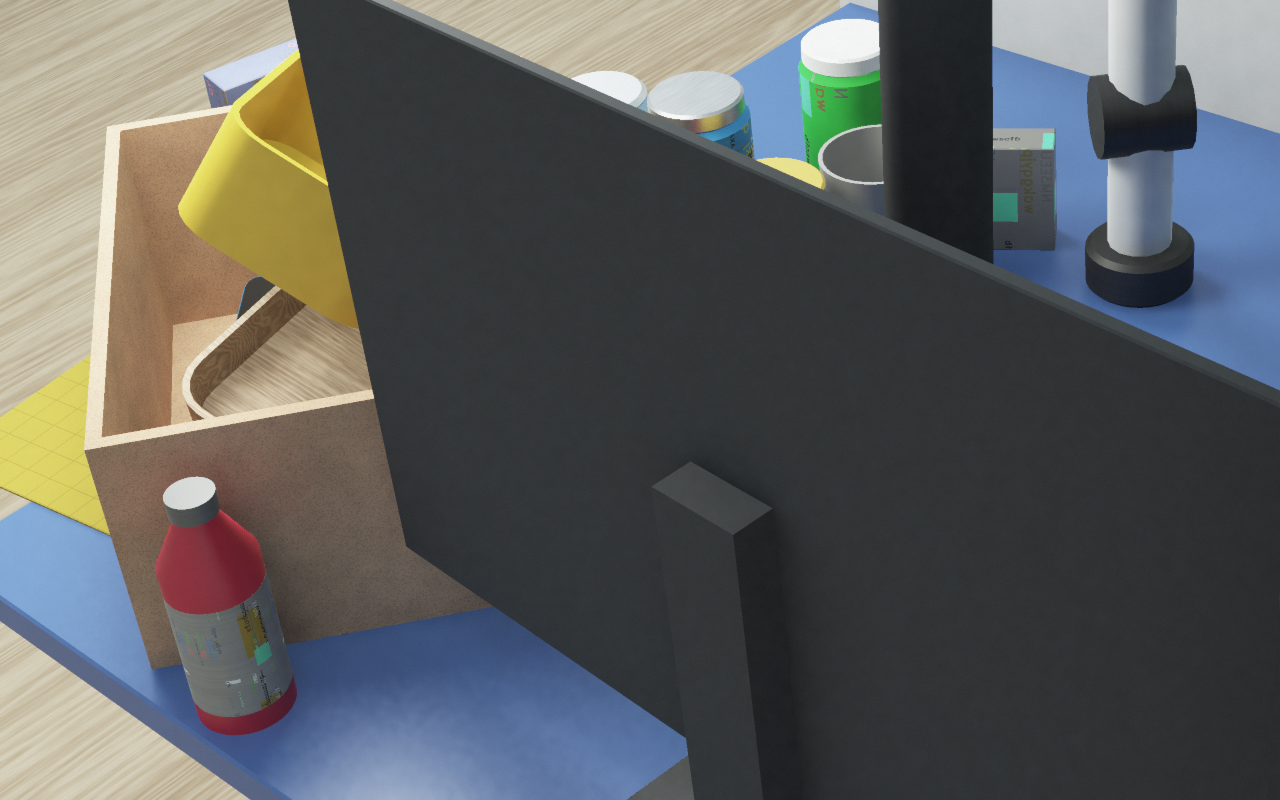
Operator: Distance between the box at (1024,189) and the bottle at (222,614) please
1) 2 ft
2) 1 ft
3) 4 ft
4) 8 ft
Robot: 1
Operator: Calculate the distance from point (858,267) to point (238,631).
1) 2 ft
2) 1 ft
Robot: 1
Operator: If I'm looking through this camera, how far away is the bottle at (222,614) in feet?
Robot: 4 ft
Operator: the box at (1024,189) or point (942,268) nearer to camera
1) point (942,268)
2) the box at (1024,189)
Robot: 1
